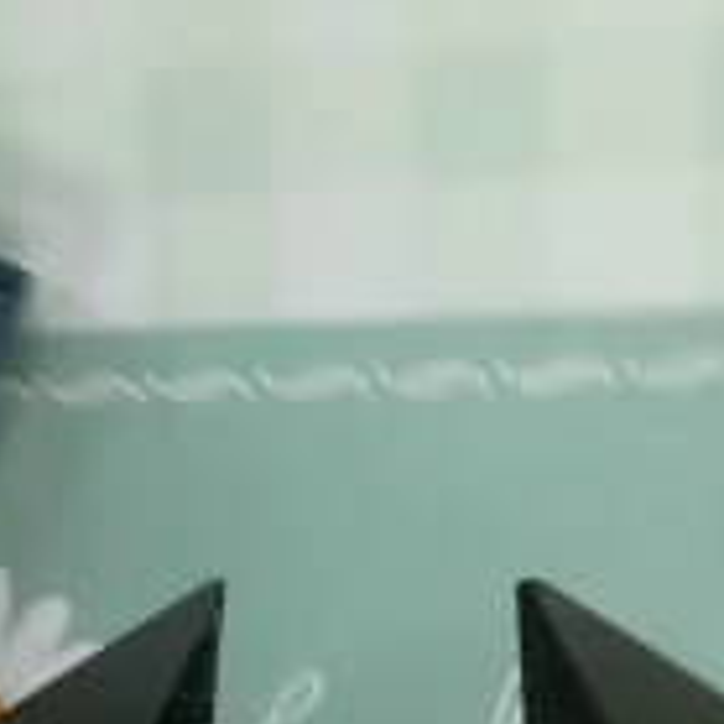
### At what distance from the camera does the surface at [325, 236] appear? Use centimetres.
It's roughly 36.0 cm from the lens.

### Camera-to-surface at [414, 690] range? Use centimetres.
Estimated at 37.1 cm.

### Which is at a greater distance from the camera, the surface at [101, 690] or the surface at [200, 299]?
The surface at [200, 299] is farther.

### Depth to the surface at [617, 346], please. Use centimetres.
That's 34.7 cm.

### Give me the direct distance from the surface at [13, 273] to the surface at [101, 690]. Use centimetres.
25.6 cm

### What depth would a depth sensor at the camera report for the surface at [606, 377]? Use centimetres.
The surface at [606, 377] sits about 34.8 cm away.

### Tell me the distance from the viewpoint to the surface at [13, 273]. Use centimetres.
Maybe 38.0 cm.

